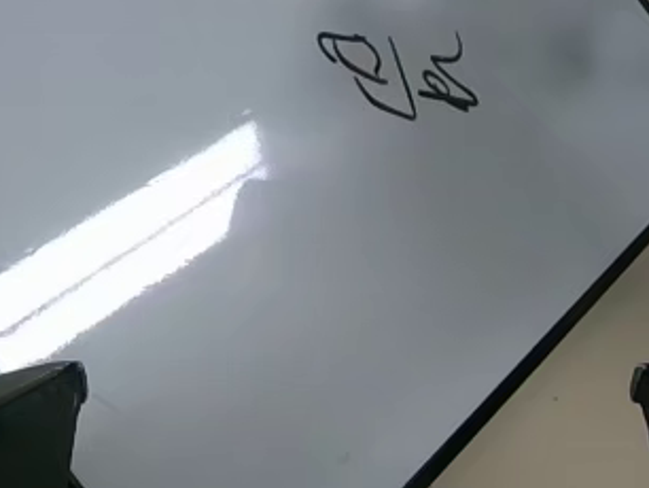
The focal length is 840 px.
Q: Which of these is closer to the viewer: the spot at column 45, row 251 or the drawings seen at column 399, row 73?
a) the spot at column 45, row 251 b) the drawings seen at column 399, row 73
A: a
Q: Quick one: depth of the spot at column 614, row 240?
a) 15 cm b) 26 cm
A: b
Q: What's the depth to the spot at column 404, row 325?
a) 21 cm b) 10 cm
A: a
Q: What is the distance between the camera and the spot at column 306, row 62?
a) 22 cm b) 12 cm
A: a
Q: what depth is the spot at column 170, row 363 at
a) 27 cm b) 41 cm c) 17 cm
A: c
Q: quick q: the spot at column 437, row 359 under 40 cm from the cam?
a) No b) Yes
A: b
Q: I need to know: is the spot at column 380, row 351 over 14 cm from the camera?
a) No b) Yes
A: b
